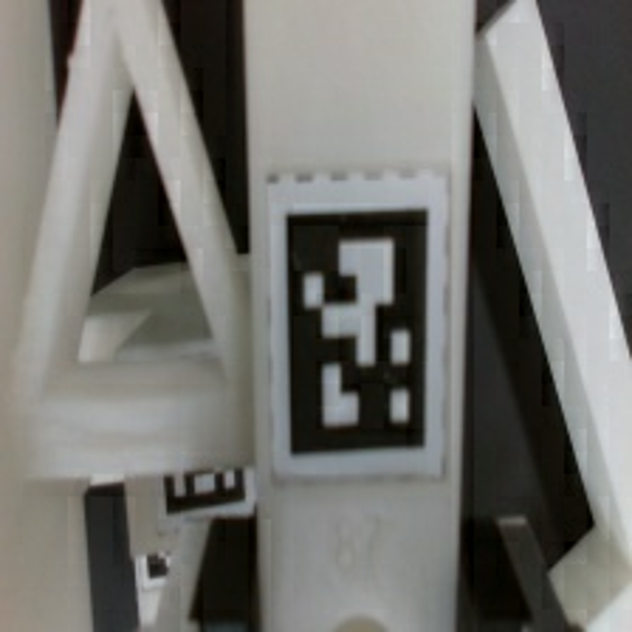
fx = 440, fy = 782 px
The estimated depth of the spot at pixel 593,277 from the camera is seven inches.
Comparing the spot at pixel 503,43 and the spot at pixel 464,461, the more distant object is the spot at pixel 464,461.
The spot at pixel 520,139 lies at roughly seven inches from the camera.
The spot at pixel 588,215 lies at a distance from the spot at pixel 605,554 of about four inches.
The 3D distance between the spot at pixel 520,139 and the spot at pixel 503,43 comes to one inch.
